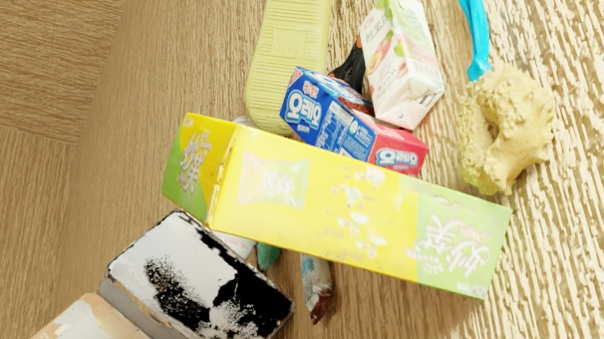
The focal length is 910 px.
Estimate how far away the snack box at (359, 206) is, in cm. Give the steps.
Edges: (168, 160), (498, 257)
True span ≈ 24.6 cm
Span in pixels = √((498 - 168)² + (257 - 160)²) = 344 px
Depth = focal length · true span / span in pixels = 910 · 24.6 / 344 = 65.1 cm
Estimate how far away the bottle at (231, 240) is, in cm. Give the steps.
Edges: (240, 116), (243, 261)
True span ≈ 17.5 cm
Span in pixels = √((243 - 240)² + (261 - 116)²) = 145 px
Depth = focal length · true span / span in pixels = 910 · 17.5 / 145 = 109.8 cm
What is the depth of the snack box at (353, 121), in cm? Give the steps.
Edges: (282, 100), (427, 149)
True span ≈ 14.0 cm
Span in pixels = √((427 - 282)² + (149 - 100)²) = 153 px
Depth = focal length · true span / span in pixels = 910 · 14.0 / 153 = 83.3 cm
